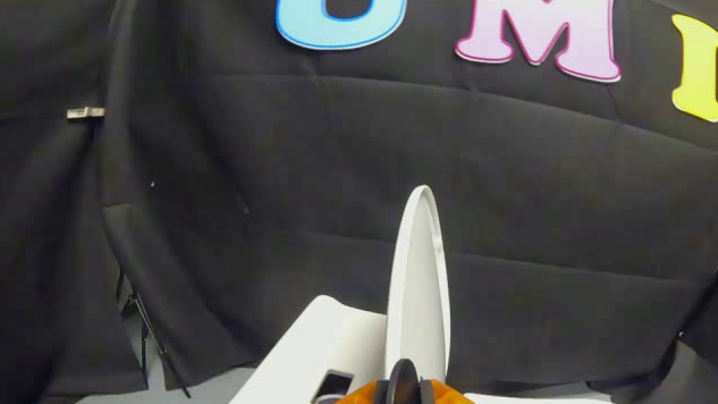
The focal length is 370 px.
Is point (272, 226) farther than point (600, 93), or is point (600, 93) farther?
point (272, 226)

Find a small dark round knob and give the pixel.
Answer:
(403, 401)

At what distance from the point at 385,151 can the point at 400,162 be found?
4.6 centimetres

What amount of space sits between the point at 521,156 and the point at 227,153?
71.1 cm

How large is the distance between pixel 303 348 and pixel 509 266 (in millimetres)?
575

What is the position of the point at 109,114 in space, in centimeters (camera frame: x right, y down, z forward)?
(-72.8, -29.9, 83.4)

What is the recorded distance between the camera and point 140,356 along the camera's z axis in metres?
1.237

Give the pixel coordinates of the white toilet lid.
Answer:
(420,287)

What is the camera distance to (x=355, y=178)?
0.844 metres

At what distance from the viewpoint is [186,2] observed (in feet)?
2.524

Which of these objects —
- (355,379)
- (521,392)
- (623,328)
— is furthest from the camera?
(521,392)

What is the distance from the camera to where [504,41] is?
2.192 ft

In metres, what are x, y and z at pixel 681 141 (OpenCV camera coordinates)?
(0.758, -0.189, 0.606)

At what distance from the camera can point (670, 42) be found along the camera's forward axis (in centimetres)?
54.0

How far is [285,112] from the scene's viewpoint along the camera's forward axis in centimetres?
83.0

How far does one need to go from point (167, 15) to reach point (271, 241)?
809mm

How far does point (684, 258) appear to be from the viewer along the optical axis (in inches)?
26.68

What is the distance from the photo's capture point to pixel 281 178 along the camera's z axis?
88.7cm

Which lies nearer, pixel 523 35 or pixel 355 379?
pixel 355 379
